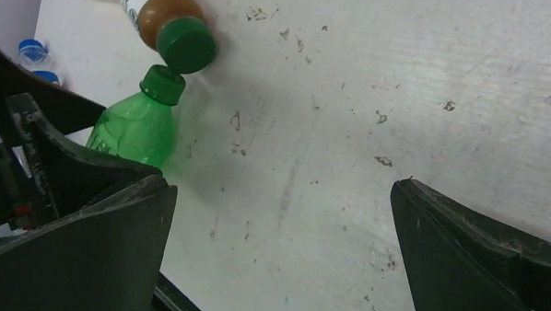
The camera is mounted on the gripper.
**How far from the camera would you say point (74, 67) is?**
49.5 centimeters.

**Is point (46, 131) less than 30 centimeters from the camera? Yes or no?**
yes

**What is the distance between the camera and point (30, 53)?**
It's 54.1 centimeters away.

**Identify the one closer to the camera: point (392, 73) or point (506, 278).**
Point (506, 278) is nearer the lens.

**30 centimeters — is point (439, 161) closer than that to the camera? Yes or no?**
yes

